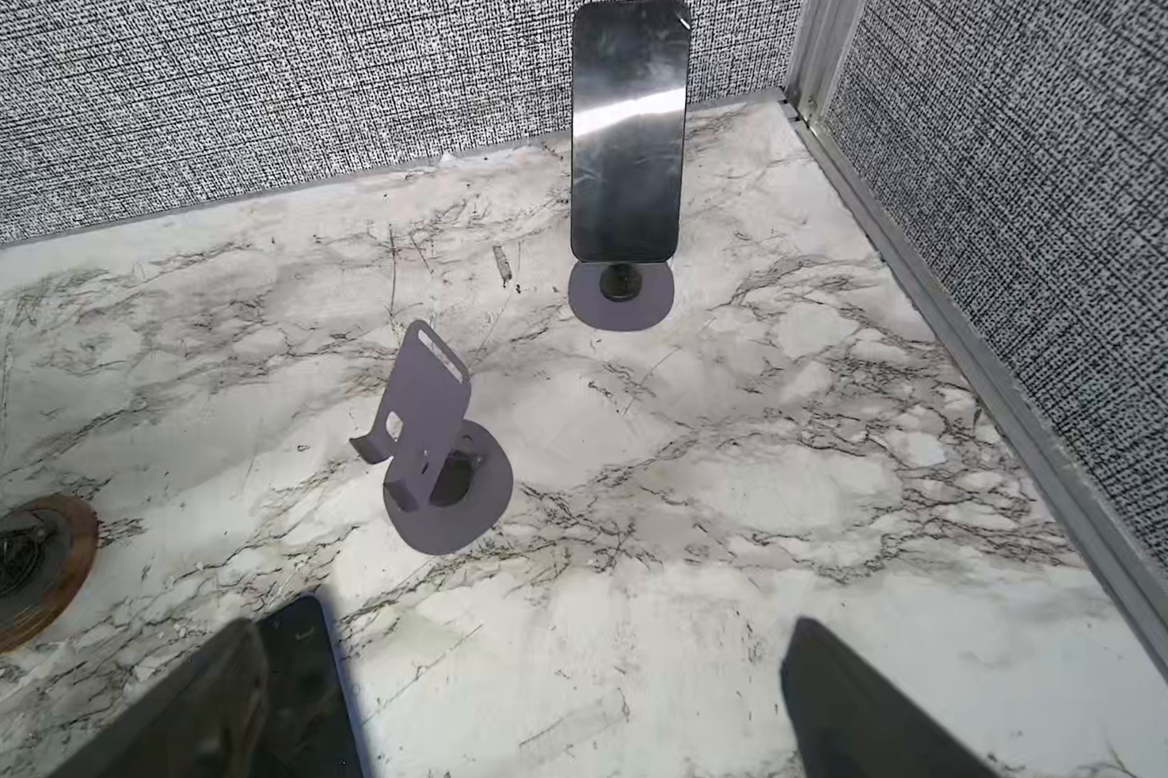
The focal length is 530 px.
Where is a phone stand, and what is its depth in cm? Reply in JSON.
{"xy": [446, 440], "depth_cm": 28.0}
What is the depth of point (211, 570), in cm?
34.7
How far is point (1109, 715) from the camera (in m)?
0.252
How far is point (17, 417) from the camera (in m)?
0.442
